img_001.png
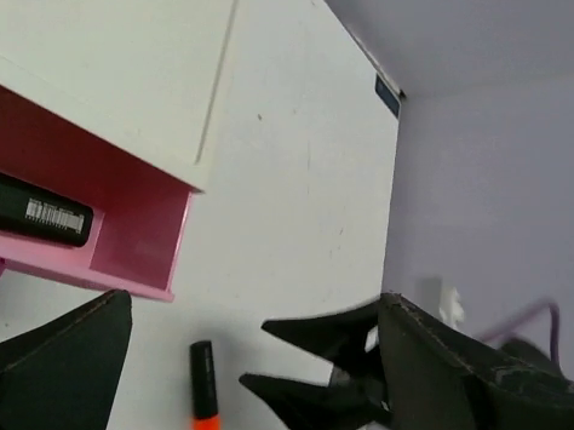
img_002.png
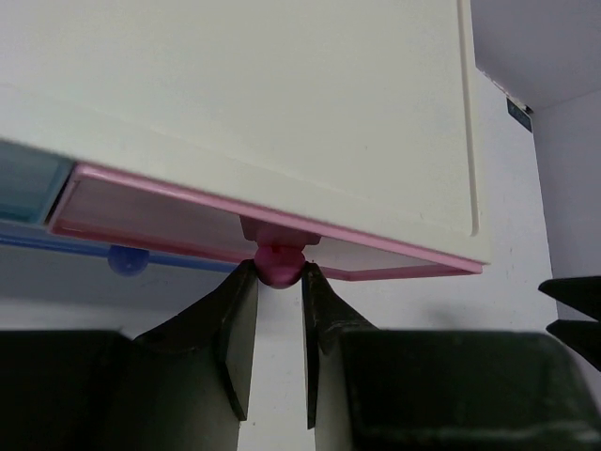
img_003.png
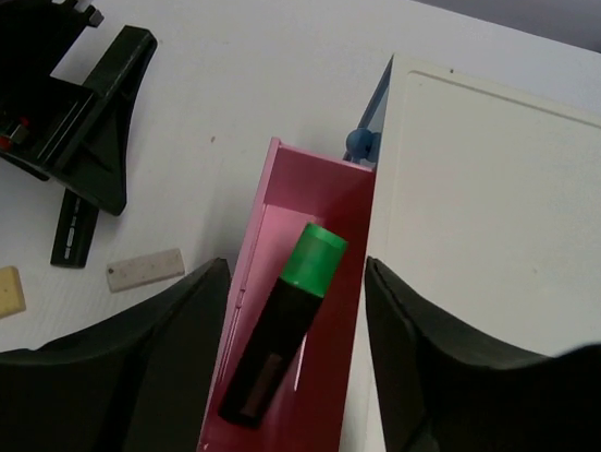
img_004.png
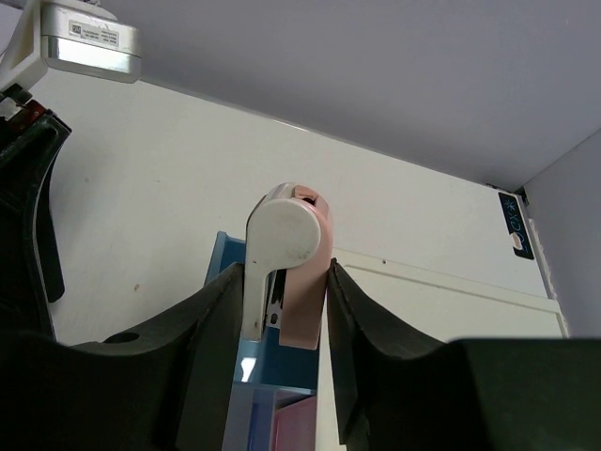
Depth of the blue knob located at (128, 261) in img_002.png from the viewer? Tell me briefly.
7.0 inches or so.

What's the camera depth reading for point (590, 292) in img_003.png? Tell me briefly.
About 8.3 inches.

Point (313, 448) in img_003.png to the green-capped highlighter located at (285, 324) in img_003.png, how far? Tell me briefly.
The distance is about 2.3 inches.

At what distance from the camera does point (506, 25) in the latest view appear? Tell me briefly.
15.9 inches from the camera.

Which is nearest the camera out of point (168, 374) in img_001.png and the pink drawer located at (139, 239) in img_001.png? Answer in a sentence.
It looks like the pink drawer located at (139, 239) in img_001.png is nearer.

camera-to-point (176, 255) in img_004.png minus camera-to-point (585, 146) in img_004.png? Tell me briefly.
Roughly -7.2 inches.

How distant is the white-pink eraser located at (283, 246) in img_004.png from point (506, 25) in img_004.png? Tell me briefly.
Looks like 16.9 inches.

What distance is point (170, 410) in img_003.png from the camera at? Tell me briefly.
That's 3.7 inches.

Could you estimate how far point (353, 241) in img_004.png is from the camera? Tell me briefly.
It's roughly 16.6 inches from the lens.

